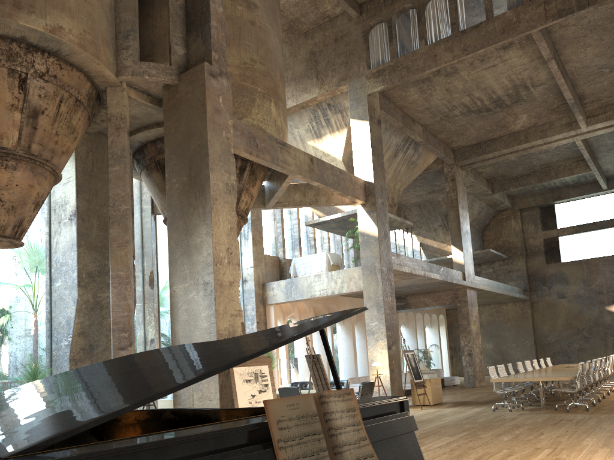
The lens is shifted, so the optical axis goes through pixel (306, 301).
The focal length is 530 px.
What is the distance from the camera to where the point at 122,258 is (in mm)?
8761

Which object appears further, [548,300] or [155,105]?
[548,300]

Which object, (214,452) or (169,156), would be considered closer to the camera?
(214,452)

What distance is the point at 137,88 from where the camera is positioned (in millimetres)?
9398

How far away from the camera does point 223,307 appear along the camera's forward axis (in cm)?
843

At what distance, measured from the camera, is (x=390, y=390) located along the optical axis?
1398 cm

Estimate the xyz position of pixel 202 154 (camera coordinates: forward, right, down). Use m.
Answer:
(8.67, -1.72, -2.41)

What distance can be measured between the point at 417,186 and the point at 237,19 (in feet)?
45.1

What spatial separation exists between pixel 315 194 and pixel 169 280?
6745 millimetres

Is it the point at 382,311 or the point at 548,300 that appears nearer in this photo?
the point at 382,311

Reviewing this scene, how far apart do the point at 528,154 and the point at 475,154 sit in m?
3.13

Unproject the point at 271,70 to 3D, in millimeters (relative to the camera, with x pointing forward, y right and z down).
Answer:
(11911, -806, -5223)

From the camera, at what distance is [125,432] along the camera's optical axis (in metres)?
2.16

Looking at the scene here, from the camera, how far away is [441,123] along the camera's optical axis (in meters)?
18.4

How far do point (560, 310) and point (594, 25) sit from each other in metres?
16.7

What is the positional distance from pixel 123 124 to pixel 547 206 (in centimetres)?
2450

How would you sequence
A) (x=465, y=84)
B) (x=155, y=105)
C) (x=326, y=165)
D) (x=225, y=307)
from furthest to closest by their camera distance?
(x=465, y=84)
(x=326, y=165)
(x=155, y=105)
(x=225, y=307)

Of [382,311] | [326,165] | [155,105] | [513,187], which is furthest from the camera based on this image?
[513,187]

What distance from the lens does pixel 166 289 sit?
169 feet

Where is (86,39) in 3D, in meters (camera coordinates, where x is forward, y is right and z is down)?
(8.10, -3.40, -4.02)

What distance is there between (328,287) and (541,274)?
16.7 metres

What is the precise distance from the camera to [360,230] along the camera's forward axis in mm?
14785

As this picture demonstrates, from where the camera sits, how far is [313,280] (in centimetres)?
1613
